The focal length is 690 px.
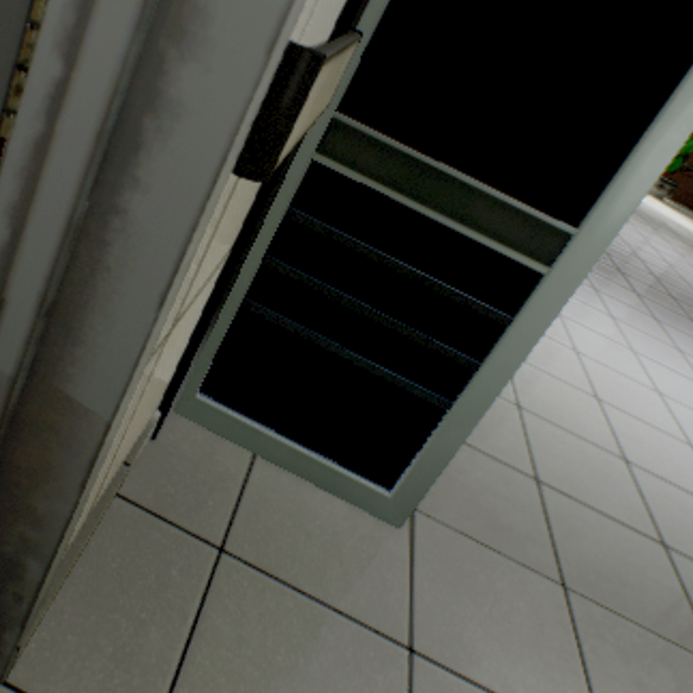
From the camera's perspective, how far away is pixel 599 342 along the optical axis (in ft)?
14.6

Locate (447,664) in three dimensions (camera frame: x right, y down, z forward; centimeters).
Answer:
(22, 73, 177)

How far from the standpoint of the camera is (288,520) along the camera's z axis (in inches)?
73.7

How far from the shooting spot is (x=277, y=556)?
1.75 metres

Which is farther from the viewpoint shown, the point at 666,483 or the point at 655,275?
the point at 655,275

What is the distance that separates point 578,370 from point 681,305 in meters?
3.04

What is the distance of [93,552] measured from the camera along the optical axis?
1483mm

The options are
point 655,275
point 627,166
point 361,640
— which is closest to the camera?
point 627,166

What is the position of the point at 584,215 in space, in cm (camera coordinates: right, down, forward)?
(53, -31, 165)

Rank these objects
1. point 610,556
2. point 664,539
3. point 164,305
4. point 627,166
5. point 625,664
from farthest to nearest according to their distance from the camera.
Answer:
point 664,539 > point 610,556 > point 625,664 > point 627,166 > point 164,305

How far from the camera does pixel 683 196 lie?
14.4 meters

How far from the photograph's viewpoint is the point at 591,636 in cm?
214

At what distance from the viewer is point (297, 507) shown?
1.93 m

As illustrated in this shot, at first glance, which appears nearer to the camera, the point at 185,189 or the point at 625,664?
the point at 185,189

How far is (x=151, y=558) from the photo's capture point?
1551 millimetres

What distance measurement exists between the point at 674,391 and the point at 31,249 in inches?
165

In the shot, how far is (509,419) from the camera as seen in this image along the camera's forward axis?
2.99 m

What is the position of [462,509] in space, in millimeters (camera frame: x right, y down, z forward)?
(342, 495, 2313)

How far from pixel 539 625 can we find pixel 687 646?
567 mm

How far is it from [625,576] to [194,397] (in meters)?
1.53

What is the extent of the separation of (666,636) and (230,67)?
2245 millimetres

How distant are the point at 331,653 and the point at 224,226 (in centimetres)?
100
